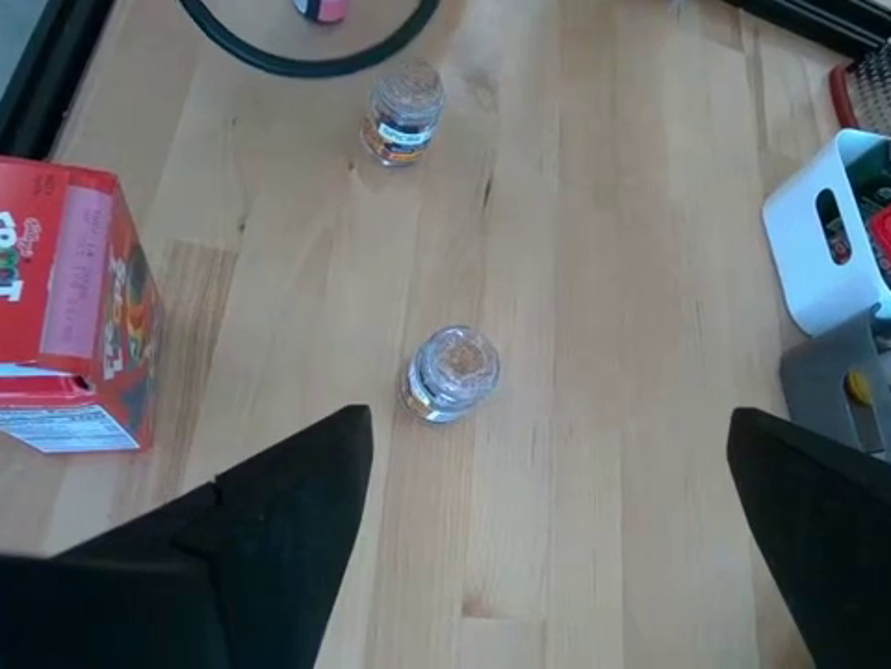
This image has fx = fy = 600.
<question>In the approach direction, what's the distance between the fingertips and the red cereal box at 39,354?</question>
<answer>0.057 m ahead.</answer>
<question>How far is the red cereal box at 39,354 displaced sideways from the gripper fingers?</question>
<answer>Approximately 0.138 m to the left.</answer>
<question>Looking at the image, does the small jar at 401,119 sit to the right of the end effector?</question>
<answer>no</answer>
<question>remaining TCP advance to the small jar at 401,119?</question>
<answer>The small jar at 401,119: 0.261 m.</answer>
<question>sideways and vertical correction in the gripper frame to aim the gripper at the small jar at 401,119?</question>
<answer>It's 0.066 m to the left and 0.048 m up in the gripper's frame.</answer>
